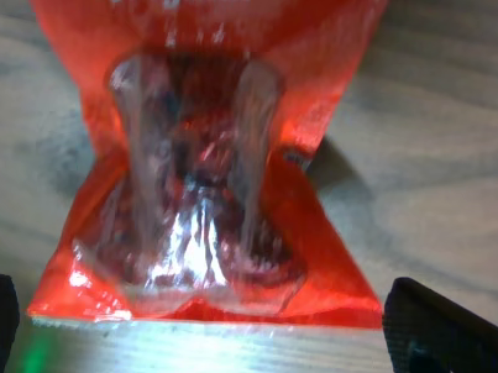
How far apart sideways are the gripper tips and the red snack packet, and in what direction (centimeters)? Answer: right by 0.4
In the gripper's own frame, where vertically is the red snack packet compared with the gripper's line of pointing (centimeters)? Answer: up by 5.9
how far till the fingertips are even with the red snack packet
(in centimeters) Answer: 1.7
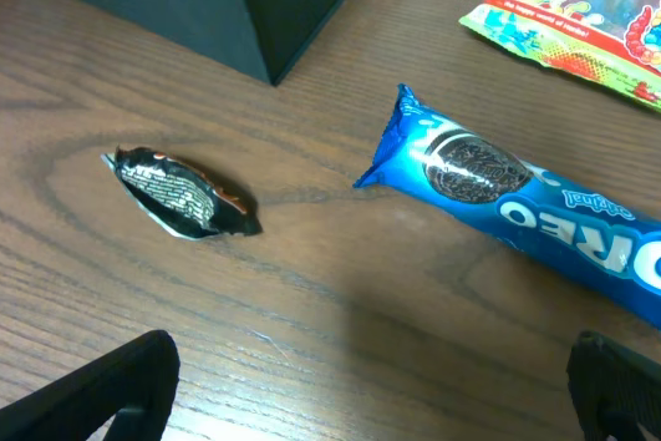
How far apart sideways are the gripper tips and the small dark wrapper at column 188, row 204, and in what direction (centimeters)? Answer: left by 8.7
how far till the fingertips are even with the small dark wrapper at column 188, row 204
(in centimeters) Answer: 10.2
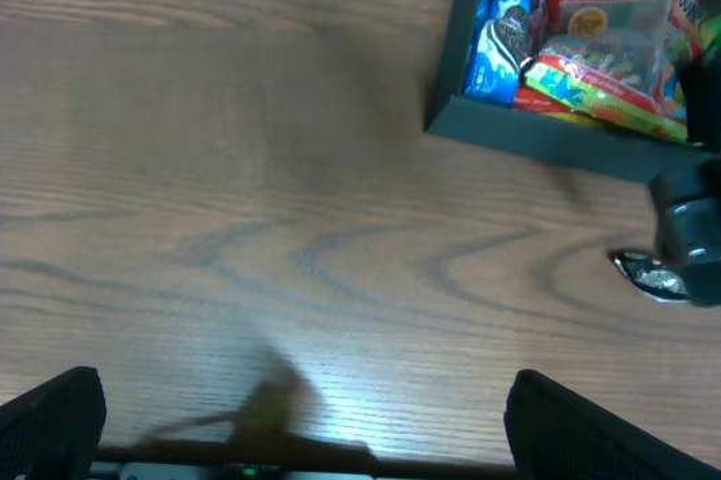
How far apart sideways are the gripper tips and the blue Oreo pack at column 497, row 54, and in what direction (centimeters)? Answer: right by 14.1
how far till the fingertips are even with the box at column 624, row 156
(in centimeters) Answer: 27.0
